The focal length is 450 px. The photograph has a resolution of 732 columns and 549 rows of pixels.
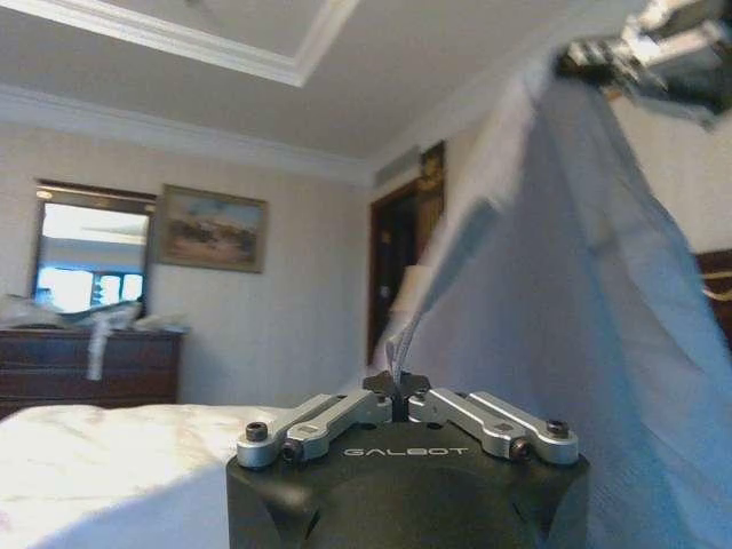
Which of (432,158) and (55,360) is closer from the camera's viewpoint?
(55,360)

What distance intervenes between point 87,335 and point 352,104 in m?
2.29

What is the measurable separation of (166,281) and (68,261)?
0.64m

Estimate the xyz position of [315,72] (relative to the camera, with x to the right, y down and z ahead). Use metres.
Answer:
(-0.331, -1.306, 2.820)

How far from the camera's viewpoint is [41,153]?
3112 millimetres

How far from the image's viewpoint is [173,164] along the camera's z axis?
3.49 meters

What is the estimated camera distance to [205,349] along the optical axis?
3459mm

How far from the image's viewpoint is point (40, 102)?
10.298 feet

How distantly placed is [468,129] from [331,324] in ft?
6.42

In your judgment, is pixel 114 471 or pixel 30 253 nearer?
pixel 114 471

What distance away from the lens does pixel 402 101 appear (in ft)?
10.34

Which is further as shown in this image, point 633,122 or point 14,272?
point 14,272

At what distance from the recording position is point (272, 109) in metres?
3.28

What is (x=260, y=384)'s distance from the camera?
3.61m

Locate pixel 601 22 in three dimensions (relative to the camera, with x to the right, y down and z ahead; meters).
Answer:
(1.098, -1.217, 2.105)

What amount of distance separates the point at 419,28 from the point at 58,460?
245.4 cm

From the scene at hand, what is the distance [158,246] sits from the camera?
3.38 meters

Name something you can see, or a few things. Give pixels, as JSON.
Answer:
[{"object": "clothes", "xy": [572, 297]}]
